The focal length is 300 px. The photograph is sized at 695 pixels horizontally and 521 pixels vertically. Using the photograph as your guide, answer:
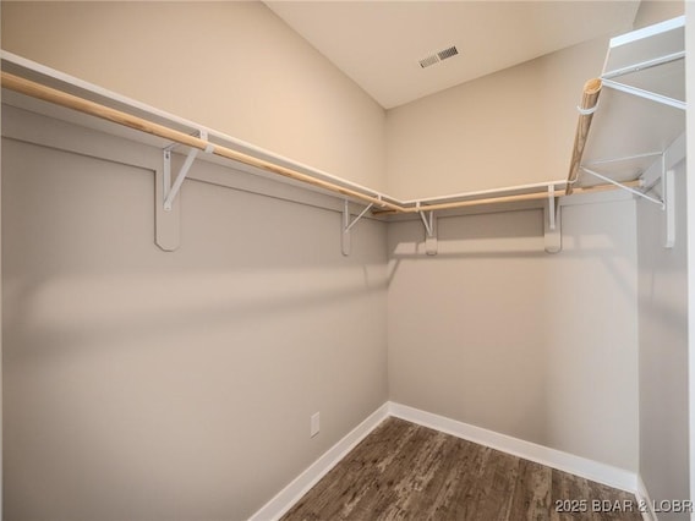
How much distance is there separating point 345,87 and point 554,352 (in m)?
2.10

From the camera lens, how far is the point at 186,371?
1.08 meters

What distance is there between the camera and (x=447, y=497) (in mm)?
1539

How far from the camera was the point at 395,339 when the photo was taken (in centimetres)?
232

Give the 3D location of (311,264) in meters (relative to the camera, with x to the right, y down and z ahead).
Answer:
(-0.20, 0.02, 1.64)

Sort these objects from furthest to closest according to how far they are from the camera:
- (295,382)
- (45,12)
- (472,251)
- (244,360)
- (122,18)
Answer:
1. (472,251)
2. (295,382)
3. (244,360)
4. (122,18)
5. (45,12)

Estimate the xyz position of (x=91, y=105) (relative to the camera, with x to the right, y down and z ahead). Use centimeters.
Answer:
(-58, -35, 65)

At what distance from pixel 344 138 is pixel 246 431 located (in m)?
1.74

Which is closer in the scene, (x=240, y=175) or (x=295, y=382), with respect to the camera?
(x=240, y=175)

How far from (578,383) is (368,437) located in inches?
51.8

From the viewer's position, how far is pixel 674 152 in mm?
1050

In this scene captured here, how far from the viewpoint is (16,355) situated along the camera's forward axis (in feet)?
2.39

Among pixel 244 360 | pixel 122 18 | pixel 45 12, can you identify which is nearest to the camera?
pixel 45 12

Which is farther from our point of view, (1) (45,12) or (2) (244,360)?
(2) (244,360)

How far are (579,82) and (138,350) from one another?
2.49 metres

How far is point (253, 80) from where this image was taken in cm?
136

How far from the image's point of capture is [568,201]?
1.71 metres

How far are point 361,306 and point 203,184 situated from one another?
1.28 meters

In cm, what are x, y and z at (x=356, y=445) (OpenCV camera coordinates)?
(6, 122, 195)

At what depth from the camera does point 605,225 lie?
163cm

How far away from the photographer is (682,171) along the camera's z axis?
1.04 meters

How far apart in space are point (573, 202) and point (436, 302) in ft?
3.26

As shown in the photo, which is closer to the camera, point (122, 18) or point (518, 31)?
point (122, 18)
